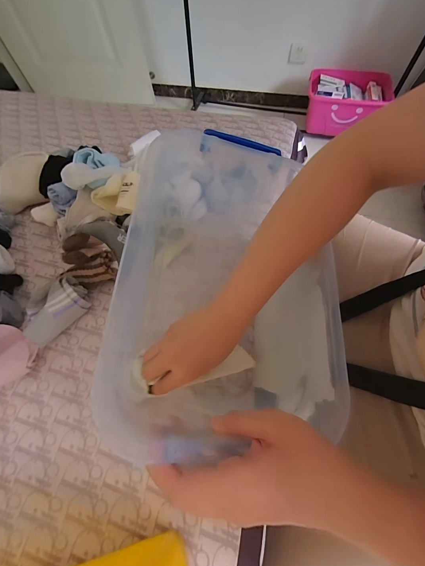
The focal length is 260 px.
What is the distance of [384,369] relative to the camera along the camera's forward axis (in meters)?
0.367

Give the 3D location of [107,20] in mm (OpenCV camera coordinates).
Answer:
(-458, -1144, 994)

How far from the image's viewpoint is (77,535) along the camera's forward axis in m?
0.337

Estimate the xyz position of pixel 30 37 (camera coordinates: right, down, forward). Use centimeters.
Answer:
(-85.1, -115.0, 109.6)

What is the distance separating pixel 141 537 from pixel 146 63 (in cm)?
163.6

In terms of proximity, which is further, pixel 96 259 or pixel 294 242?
pixel 96 259

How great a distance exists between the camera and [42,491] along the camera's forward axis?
353 millimetres

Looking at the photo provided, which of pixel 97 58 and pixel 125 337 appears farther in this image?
pixel 97 58

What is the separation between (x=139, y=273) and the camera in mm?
441

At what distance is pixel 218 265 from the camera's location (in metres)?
0.454

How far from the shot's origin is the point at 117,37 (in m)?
1.061

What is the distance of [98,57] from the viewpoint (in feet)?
3.850

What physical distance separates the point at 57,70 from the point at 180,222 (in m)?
1.483

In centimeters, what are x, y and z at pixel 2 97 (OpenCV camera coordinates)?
(-58.0, -52.0, 67.7)

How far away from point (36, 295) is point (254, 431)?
380 millimetres

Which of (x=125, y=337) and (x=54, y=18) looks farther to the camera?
(x=54, y=18)

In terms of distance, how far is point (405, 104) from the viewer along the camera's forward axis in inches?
8.03

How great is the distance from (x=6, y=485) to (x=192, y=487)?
302mm

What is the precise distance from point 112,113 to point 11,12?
1021 mm

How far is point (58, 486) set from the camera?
1.164 ft

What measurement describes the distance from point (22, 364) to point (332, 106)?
4.458 feet

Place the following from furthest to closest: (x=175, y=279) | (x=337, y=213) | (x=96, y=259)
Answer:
(x=175, y=279), (x=96, y=259), (x=337, y=213)

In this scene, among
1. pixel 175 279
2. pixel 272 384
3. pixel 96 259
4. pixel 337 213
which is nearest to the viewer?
pixel 337 213
